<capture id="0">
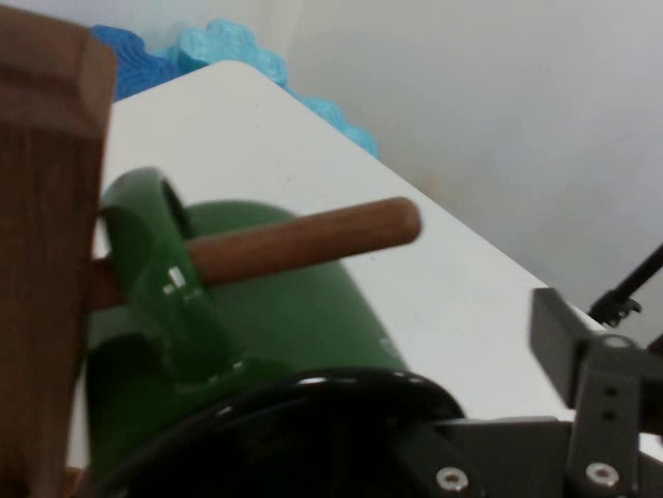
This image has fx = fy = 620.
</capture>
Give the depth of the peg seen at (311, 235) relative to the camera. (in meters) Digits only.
0.112

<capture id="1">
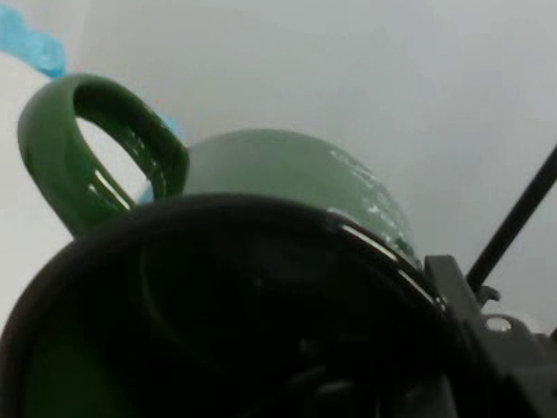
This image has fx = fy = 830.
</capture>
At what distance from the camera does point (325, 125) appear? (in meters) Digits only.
1.111

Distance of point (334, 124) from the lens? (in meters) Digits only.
1.107

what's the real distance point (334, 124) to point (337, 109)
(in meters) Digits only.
0.023

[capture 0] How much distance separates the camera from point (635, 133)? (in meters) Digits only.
0.887

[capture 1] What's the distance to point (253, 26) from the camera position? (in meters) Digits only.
1.080

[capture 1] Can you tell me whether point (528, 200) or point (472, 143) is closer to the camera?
point (528, 200)

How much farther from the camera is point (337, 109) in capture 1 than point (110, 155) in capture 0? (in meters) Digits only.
0.587

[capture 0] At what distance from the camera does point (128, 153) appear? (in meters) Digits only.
0.515

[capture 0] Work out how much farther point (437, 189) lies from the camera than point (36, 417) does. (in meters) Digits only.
0.970

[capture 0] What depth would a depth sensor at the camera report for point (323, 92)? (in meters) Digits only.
1.110

